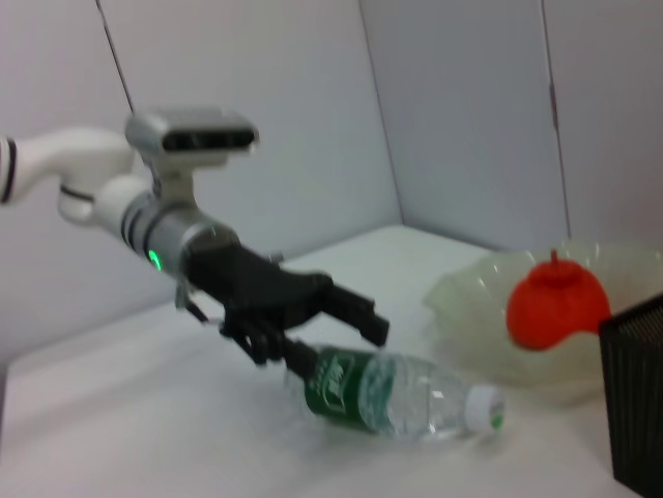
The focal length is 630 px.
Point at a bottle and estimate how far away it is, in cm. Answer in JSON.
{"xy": [399, 396], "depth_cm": 45.8}
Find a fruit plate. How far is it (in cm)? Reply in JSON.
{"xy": [468, 300], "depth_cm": 61.6}
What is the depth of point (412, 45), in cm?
85.7
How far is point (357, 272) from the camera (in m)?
0.86
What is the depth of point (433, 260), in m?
0.84
